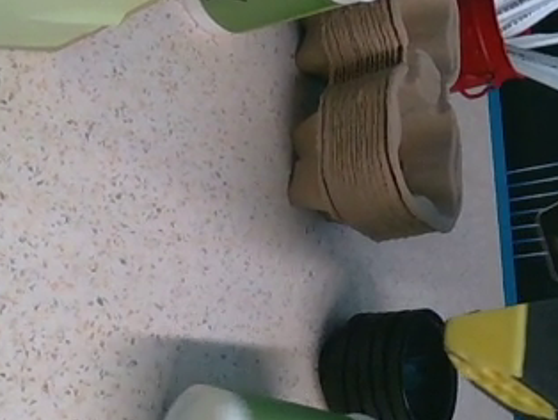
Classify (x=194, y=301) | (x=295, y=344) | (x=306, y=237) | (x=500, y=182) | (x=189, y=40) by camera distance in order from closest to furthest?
(x=194, y=301), (x=189, y=40), (x=295, y=344), (x=306, y=237), (x=500, y=182)

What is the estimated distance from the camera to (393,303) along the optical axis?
0.596m

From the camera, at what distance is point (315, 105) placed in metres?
0.544

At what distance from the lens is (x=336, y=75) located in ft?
1.632

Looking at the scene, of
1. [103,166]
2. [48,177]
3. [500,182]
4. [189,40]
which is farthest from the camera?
[500,182]

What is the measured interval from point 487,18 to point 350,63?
160 mm

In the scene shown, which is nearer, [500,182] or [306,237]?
[306,237]

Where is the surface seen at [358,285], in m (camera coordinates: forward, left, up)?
(0.555, -0.063, -0.061)

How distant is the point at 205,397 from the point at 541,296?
0.627m

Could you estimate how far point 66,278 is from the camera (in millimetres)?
340

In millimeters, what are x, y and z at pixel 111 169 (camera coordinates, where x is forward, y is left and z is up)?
(373, 91, 21)

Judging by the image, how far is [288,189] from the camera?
49.7cm

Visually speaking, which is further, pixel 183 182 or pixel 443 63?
pixel 443 63

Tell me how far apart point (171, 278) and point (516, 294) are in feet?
1.929

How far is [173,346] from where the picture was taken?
388 mm

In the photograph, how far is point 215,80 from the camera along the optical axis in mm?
455

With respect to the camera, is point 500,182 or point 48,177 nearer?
point 48,177

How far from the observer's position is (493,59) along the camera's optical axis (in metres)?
0.585

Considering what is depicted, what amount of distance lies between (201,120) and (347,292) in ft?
0.621

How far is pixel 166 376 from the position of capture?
1.247 feet

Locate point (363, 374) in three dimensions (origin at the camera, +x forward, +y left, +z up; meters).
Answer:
(0.463, -0.056, -0.110)

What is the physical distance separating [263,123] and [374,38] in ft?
0.311

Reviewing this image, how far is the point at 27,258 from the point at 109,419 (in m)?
0.091
